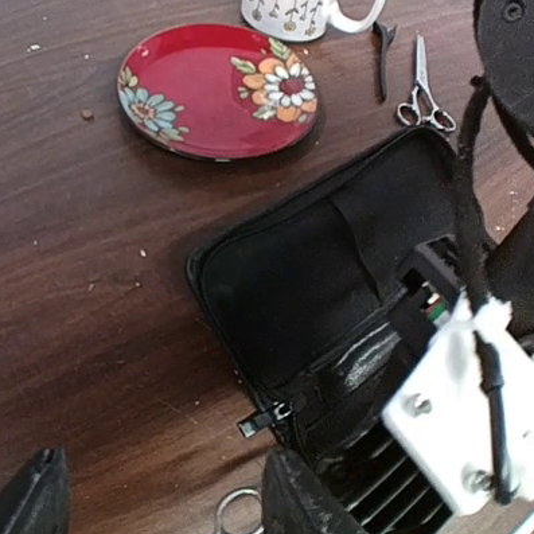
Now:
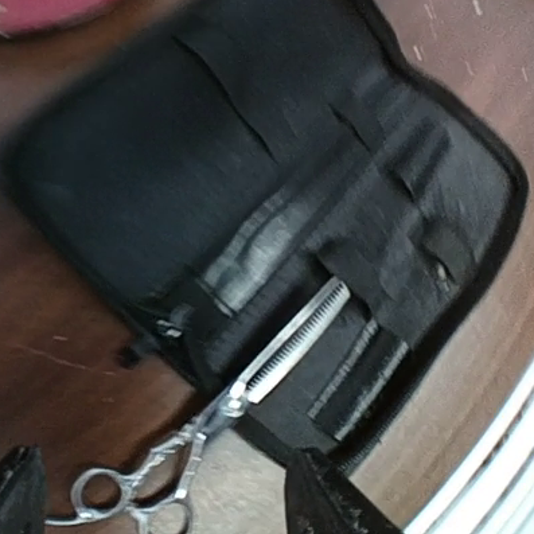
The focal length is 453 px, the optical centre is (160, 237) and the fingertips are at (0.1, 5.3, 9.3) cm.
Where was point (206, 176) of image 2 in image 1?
[330, 303]
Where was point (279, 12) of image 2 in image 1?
[402, 189]
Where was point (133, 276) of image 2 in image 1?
[266, 366]
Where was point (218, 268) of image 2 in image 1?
[326, 372]
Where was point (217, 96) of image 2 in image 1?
[348, 245]
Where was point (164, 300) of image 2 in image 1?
[285, 388]
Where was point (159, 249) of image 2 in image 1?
[287, 350]
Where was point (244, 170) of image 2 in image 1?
[356, 303]
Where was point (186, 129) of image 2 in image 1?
[322, 265]
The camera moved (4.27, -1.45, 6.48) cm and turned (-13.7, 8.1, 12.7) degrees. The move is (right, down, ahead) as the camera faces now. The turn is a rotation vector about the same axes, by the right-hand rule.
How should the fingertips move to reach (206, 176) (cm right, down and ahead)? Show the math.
Match in image 1: (330, 303)
Lens distortion: too large to triangulate
Depth by eye ≈ 19.7 cm
Right of the camera = (x − centre x) × depth ÷ focal length = (206 − 160) × 19.7 ÷ 453 = 2.0 cm
Down from the camera = (y − centre y) × depth ÷ focal length = (176 − 237) × 19.7 ÷ 453 = -2.7 cm
Offset = (right, down, depth) − fingertips = (2.0, -2.7, 19.7) − (0.1, 5.3, 9.3) = (1.9, -8.0, 10.4) cm
Is that point where the fingertips would close? no
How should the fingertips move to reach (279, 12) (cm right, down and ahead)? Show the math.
Match in image 1: (402, 189)
Lens distortion: too large to triangulate
Depth by eye ≈ 20.8 cm
Right of the camera ≈ 6.1 cm
Down from the camera ≈ -11.6 cm
Offset = (right, down, depth) − fingertips = (6.1, -11.6, 20.8) − (0.1, 5.3, 9.3) = (6.0, -16.9, 11.5) cm
Is that point where the fingertips would close? no
